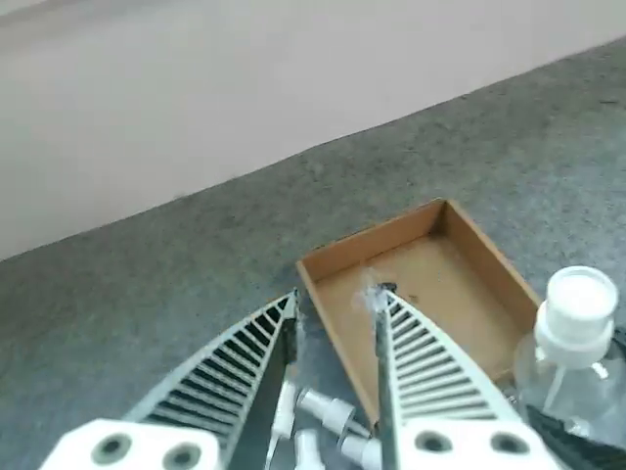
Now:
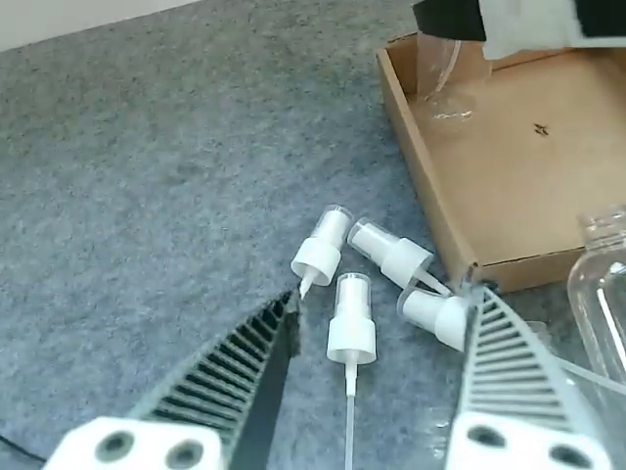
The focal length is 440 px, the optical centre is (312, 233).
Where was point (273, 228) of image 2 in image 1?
hidden
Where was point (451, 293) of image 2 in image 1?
[370, 435]
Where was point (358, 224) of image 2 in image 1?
[303, 393]
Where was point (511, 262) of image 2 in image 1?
hidden
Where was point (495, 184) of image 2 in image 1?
hidden
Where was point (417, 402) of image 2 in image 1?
out of view
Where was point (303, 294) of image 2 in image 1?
[272, 452]
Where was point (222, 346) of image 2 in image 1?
on the gripper
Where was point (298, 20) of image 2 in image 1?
[235, 221]
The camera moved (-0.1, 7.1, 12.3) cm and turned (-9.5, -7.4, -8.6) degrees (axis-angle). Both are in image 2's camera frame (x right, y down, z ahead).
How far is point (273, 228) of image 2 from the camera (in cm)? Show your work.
Same point in image 1: hidden, so can't triangulate
Depth ≈ 26.2 cm
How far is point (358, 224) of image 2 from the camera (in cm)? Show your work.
Same point in image 1: (303, 393)
Lens distortion: small
Without the rotation = (303, 393) rotated by (9.5, 7.4, 8.6) degrees = (341, 316)
Disparity in y = 316 - 224 = 92 px
Pixels from centre = 316 - 233 = 83 px
Depth = (focal length * move down - pixels from centre * move ahead) / disparity = (440 * 7.1 - 83 * 12.3) / 92 = (3124 - 1020.9) / 92 = 2103.1 / 92 = 22.9 cm
